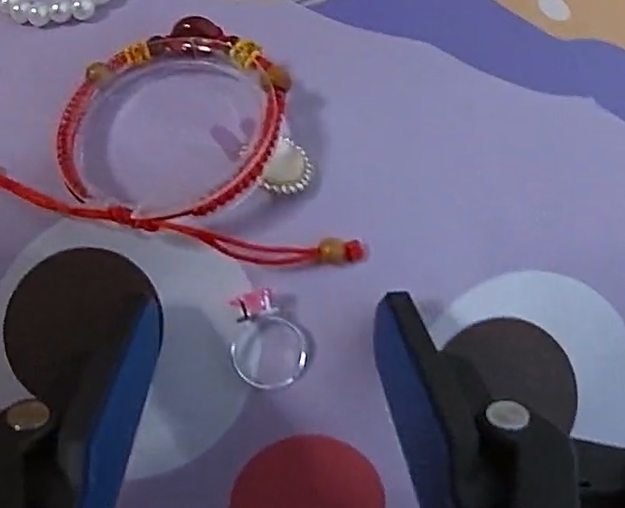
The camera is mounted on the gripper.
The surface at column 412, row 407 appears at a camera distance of 9.6 centimetres.
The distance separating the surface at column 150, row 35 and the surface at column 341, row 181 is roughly 7.3 centimetres.
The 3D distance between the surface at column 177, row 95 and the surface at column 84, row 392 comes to 9.4 centimetres.
